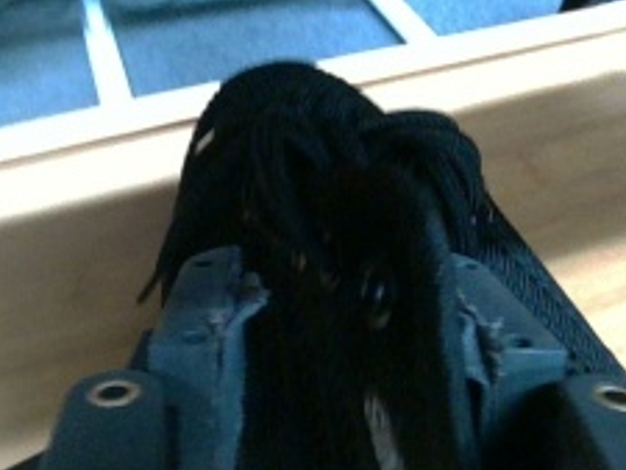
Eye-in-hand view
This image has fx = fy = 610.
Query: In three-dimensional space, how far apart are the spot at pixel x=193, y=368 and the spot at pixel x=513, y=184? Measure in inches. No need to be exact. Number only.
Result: 8
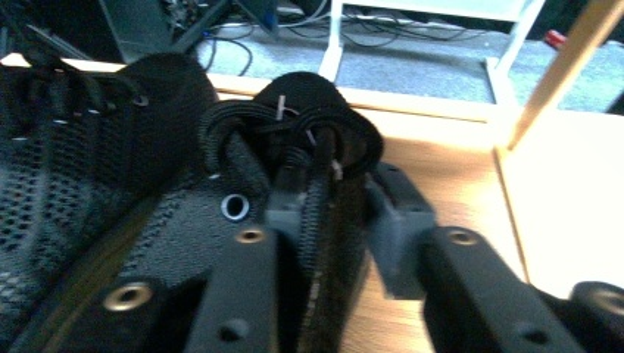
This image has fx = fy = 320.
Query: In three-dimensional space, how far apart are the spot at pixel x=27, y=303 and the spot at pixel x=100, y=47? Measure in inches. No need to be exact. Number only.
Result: 56
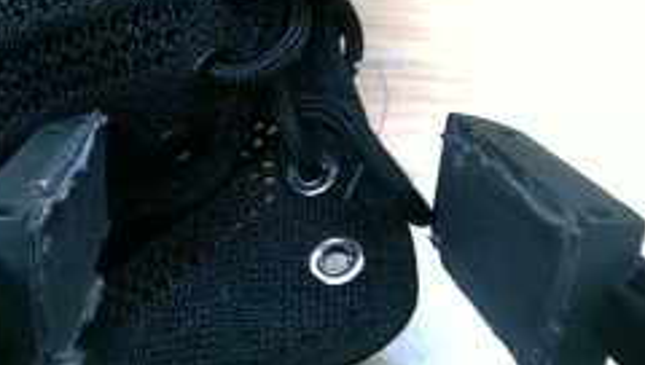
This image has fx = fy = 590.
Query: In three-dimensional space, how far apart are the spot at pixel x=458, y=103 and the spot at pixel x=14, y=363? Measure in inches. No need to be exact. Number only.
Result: 6
